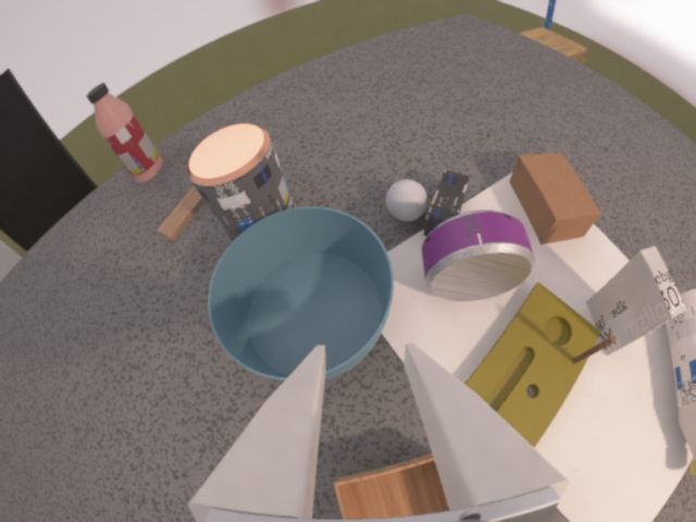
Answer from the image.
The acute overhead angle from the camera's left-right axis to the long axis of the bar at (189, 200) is 63 degrees.
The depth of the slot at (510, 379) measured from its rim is 0.6cm.
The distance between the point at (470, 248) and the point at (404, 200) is 10.4cm.
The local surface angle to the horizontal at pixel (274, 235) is 82 degrees.
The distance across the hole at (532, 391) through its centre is 1.1cm.
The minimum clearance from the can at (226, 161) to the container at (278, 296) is 0.7cm.
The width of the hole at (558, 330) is 2.7cm.
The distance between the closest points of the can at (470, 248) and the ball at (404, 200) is 4.8cm.
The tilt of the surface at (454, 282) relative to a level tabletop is 90 degrees.
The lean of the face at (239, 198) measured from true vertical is 0 degrees.
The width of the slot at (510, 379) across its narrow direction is 1.3cm.
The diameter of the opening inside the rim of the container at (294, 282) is 13.3cm.
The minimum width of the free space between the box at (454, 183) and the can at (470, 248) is 2.5cm.
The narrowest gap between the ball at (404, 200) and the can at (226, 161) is 8.8cm.
